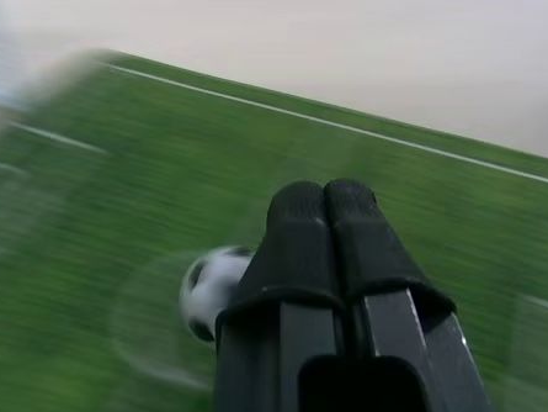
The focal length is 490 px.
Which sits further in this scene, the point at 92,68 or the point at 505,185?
the point at 92,68

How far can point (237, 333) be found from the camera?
2.57 inches

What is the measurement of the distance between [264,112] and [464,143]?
0.247ft

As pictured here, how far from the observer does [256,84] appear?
206 millimetres

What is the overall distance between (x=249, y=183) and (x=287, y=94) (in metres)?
0.054

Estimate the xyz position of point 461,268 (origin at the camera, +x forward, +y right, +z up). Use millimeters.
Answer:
(133, 51, -17)

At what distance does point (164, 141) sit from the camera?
0.179m

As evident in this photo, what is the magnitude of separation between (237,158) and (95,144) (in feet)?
0.182

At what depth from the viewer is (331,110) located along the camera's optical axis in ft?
0.617

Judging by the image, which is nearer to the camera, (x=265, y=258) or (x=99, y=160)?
(x=265, y=258)

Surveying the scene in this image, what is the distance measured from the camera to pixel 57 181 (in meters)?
0.168

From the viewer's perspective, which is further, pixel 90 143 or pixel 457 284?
pixel 90 143

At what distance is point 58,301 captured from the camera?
5.22 inches

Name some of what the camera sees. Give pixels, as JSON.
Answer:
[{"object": "tiny black-and-white soccer ball", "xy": [211, 291]}]

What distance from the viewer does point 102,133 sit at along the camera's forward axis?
0.186m

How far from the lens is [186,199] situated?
159mm

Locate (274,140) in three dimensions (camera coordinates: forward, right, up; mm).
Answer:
(176, 0, 24)

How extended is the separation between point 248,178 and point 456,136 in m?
0.076
